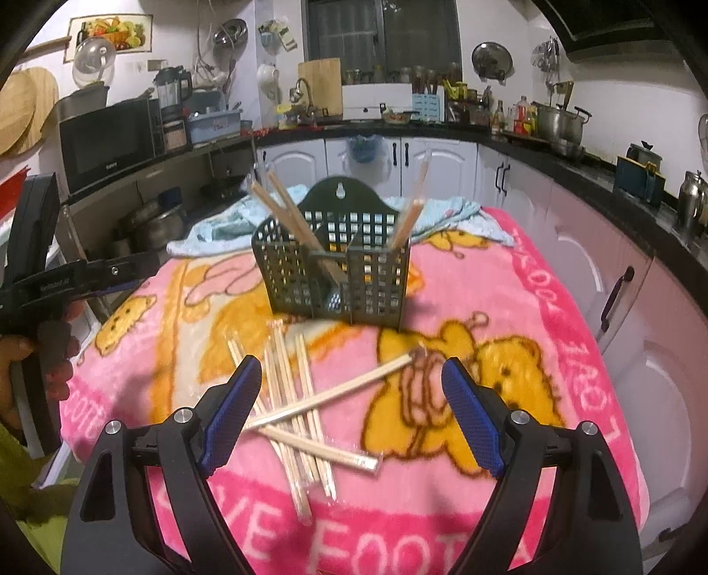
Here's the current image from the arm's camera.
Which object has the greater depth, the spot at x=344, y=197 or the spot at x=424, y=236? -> The spot at x=424, y=236.
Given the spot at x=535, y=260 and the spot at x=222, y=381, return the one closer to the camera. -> The spot at x=222, y=381.
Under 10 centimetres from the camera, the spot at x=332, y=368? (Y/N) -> N.
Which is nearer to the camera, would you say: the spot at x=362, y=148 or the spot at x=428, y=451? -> The spot at x=428, y=451.
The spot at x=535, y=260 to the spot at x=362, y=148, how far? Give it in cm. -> 109.3 centimetres.
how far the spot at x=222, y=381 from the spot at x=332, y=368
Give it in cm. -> 12.5 centimetres.
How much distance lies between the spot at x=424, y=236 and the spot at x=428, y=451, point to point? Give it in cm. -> 39.5 centimetres.
